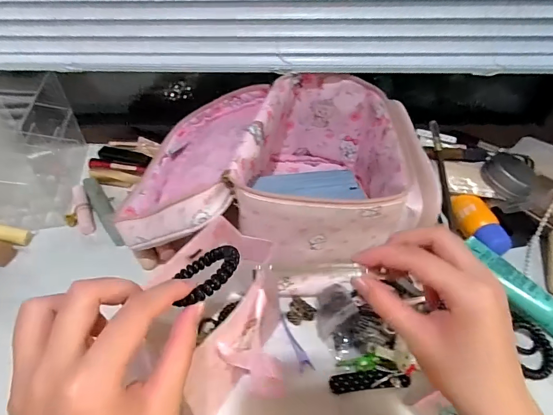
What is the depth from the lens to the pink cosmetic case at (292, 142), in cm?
43.7
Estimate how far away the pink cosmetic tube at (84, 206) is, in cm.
48.6
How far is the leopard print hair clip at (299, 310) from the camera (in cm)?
37.6
